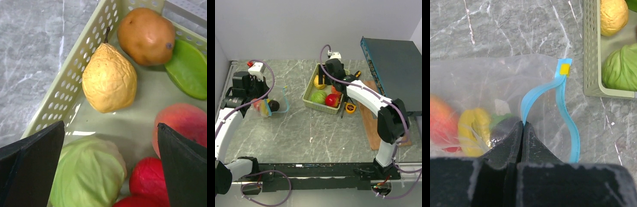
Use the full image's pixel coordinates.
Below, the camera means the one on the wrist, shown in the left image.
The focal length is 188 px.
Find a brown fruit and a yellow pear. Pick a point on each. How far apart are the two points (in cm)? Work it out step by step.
Brown fruit: pixel (146, 36), depth ≈ 21.3 cm
Yellow pear: pixel (109, 80), depth ≈ 21.3 cm
Offset across the image ≈ 6.5 cm
Depth offset = 21.3 − 21.3 = 0.0 cm
Total distance = √(offset across the image² + depth offset²) = √(6.5² + 0.0²) = 6.5 cm
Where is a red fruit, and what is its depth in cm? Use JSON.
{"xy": [148, 179], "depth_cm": 21.8}
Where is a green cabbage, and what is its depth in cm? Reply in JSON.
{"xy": [88, 172], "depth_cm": 19.4}
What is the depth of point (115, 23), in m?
0.27
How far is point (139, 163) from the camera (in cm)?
24.1
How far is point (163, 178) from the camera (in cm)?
21.7
